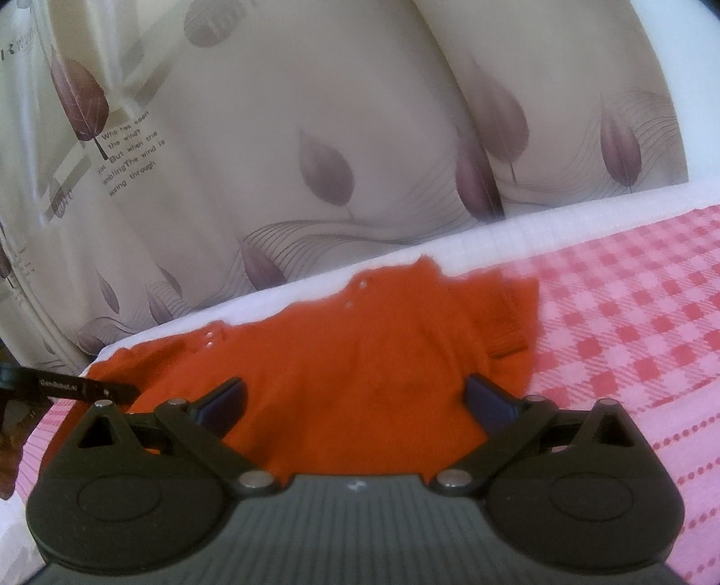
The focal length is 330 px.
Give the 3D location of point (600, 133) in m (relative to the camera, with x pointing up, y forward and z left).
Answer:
(0.158, 0.228, -0.236)

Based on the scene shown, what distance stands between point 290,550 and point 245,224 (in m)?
0.388

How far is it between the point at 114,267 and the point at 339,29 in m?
0.517

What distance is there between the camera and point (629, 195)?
23.5cm

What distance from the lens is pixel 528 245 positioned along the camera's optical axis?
9.62 inches

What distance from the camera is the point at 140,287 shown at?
495 millimetres

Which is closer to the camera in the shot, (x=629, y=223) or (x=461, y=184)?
(x=629, y=223)

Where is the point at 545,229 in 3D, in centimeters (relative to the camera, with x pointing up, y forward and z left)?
(6.0, 25.1, -16.5)

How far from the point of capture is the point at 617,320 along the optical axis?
0.472 feet

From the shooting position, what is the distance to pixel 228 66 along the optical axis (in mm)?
277

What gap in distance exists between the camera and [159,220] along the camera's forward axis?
0.386 meters

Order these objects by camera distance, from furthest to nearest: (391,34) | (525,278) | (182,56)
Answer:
(182,56), (391,34), (525,278)

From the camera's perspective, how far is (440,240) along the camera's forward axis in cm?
31.7

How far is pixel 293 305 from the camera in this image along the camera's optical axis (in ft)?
1.048

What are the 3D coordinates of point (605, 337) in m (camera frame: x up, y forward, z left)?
(-0.020, 0.141, -0.133)

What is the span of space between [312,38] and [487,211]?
24.5 cm

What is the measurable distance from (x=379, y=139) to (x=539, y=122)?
0.503 ft

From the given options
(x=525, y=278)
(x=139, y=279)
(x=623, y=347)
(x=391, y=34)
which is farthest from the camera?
(x=139, y=279)

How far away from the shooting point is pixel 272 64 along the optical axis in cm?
27.2

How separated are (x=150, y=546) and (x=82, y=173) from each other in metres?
0.590

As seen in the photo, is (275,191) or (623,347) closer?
(623,347)

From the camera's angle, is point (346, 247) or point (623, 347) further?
point (346, 247)
